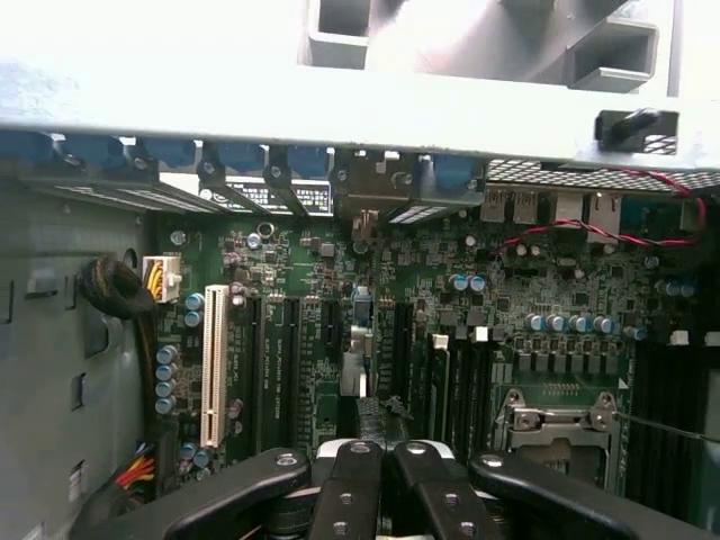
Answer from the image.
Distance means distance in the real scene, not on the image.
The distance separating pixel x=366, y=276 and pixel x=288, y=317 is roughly 49 millimetres.
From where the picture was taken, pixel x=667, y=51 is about 272 millimetres away.
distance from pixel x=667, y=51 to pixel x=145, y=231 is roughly 330 millimetres
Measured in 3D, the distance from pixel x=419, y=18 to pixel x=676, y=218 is 183 millimetres.
